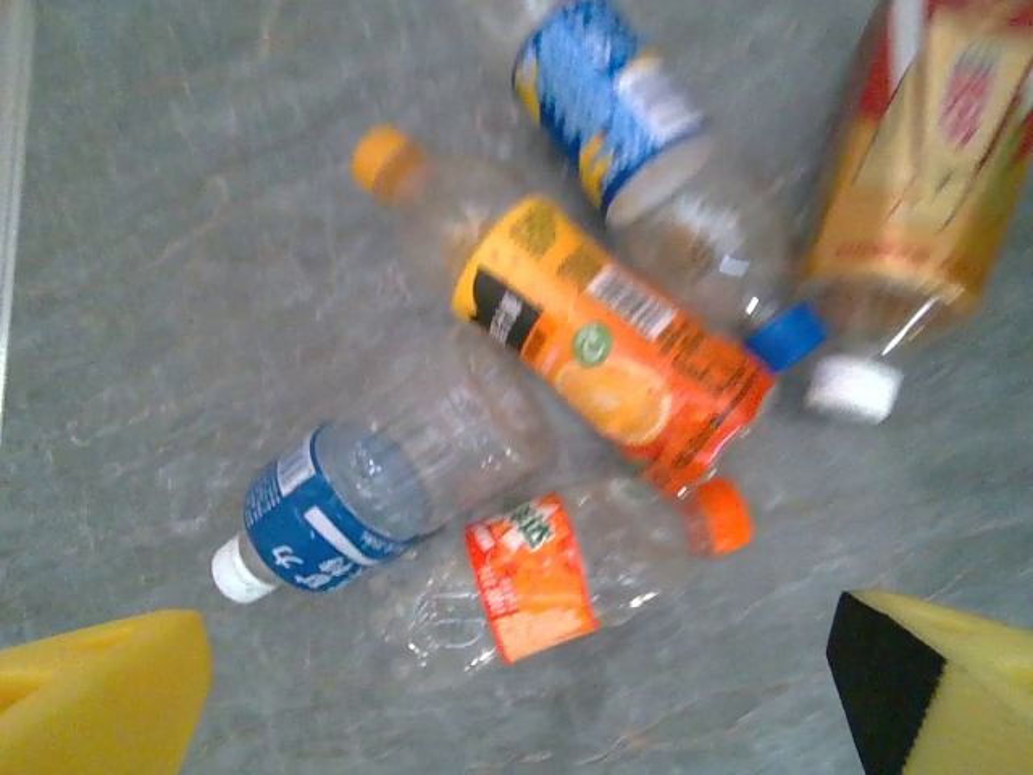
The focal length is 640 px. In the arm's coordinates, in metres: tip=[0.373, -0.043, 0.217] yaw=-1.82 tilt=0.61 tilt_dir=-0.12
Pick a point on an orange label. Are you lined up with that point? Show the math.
Orange label: pixel (525, 556)
Where the gripper would land if it went straight down: (556, 540)
Error right in the image ~ -0.012 m
Error up in the image ~ -0.006 m
Image right, in the arm's axes = (cos(yaw), sin(yaw)) = (cos(-1.82), sin(-1.82)) = (-0.247, -0.969)
Image up, in the arm's axes = (-sin(yaw), cos(yaw)) = (0.969, -0.247)
Move = error right * image right + error up * image up = -0.012 * (-0.247, -0.969) + (-0.006) * (0.969, -0.247) = (-0.003, 0.013) m
Target = tip + move = (0.373, -0.043) + (-0.003, 0.013) = (0.370, -0.030) m
Length of the move = sqrt((-0.003)**2 + 0.013**2) = 0.013 m
Lined up (within 0.02 m)? 0.013 < 0.02, so yes
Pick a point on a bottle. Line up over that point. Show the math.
Bottle: pixel (446, 431)
Where the gripper would land if it went straight down: (556, 540)
Error right in the image ~ -0.039 m
Error up in the image ~ 0.041 m
Image right, in the arm's axes = (cos(yaw), sin(yaw)) = (cos(-1.82), sin(-1.82)) = (-0.247, -0.969)
Image up, in the arm's axes = (-sin(yaw), cos(yaw)) = (0.969, -0.247)
Move = error right * image right + error up * image up = -0.039 * (-0.247, -0.969) + 0.041 * (0.969, -0.247) = (0.049, 0.028) m
Target = tip + move = (0.373, -0.043) + (0.049, 0.028) = (0.422, -0.015) m
Length of the move = sqrt(0.049**2 + 0.028**2) = 0.056 m
Lined up before the move (within 0.02 m)? 0.056 >= 0.02, so no
